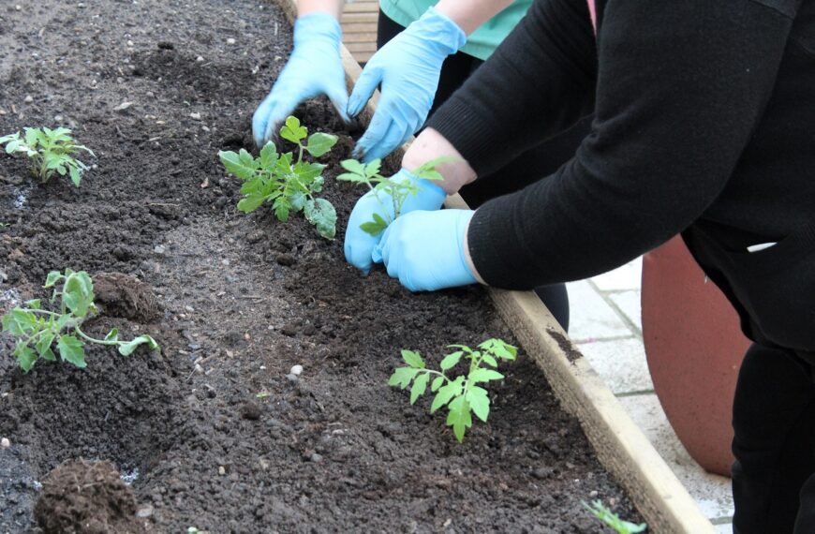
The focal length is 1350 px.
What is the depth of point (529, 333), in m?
1.525
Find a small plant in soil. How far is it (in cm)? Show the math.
Pixel: (459, 385)
Endpoints: (391, 385), (514, 358)
Span in pixels = sqrt((514 - 391)^2 + (385 - 358)^2) = 126 px
Physical span ≈ 13.3 cm
Depth = focal length * physical span / span in pixels = 1350 * 13.3 / 126 = 142.5 cm
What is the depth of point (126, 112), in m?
1.929
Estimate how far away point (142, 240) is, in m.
1.675
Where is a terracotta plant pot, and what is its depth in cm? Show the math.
Pixel: (692, 352)
Endpoints: (668, 242), (717, 472)
Span in pixels = sqrt((717 - 668)^2 + (472 - 242)^2) = 235 px
Physical span ≈ 34.6 cm
Depth = focal length * physical span / span in pixels = 1350 * 34.6 / 235 = 198.8 cm
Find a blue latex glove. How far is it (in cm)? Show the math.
Pixel: (403, 82)
Endpoints: (358, 157), (442, 15)
Span in pixels = sqrt((442 - 358)^2 + (157 - 15)^2) = 165 px
Physical span ≈ 22.8 cm
Depth = focal length * physical span / span in pixels = 1350 * 22.8 / 165 = 186.5 cm
